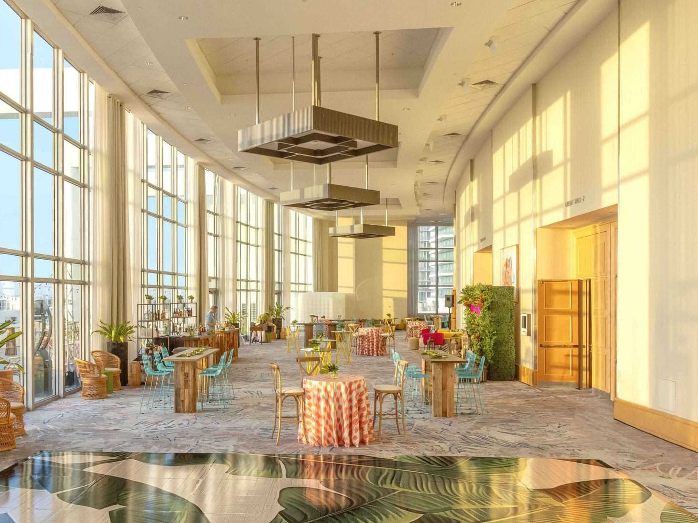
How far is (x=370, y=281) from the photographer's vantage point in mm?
32605

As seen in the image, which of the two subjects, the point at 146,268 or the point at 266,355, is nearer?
the point at 146,268

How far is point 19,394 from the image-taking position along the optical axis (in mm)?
7899

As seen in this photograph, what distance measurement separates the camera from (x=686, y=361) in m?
7.42

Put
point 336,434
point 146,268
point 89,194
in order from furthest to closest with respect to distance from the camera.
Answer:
1. point 146,268
2. point 89,194
3. point 336,434

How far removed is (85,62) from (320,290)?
885 inches

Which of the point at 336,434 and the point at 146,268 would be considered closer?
the point at 336,434

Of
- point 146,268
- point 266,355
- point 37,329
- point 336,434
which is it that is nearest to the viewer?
point 336,434

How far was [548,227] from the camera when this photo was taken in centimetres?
1198

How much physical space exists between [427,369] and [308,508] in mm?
5450

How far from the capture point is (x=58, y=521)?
479 centimetres

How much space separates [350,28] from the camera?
8004mm

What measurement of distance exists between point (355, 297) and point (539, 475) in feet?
85.7

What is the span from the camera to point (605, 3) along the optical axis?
8.87m

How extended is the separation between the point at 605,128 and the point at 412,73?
3425mm

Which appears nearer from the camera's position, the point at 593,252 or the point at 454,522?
the point at 454,522

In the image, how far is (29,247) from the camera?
376 inches

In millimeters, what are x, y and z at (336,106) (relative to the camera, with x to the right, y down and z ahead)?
(-245, -2873, 11545)

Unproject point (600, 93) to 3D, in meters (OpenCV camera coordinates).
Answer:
(3.70, -2.48, 9.45)

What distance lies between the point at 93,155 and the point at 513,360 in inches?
373

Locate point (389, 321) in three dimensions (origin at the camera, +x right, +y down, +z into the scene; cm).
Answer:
(157, 238, 2491)

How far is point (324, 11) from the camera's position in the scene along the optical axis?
295 inches

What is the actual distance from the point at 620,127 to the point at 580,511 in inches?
222
